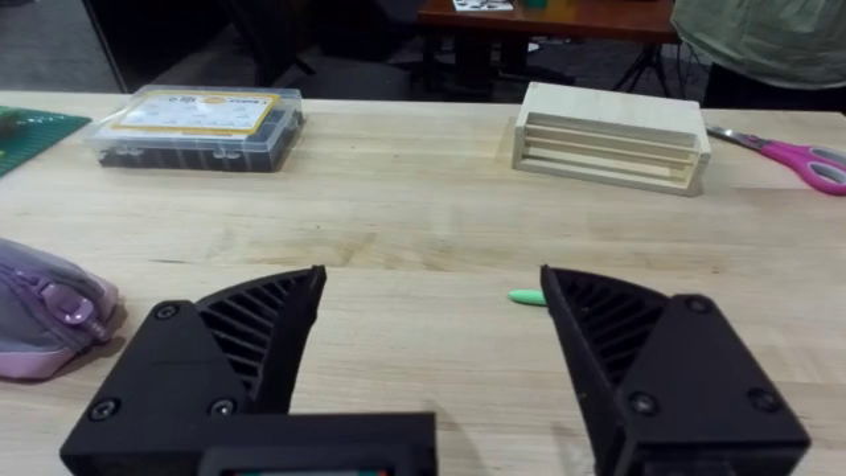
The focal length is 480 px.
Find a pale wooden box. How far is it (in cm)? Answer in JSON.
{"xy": [600, 136], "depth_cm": 49.7}
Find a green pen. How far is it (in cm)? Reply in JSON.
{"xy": [524, 296], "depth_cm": 37.1}
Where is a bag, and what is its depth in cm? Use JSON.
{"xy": [57, 299], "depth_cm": 30.2}
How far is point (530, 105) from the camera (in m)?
0.52
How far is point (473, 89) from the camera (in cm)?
150.3
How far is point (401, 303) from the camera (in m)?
0.37
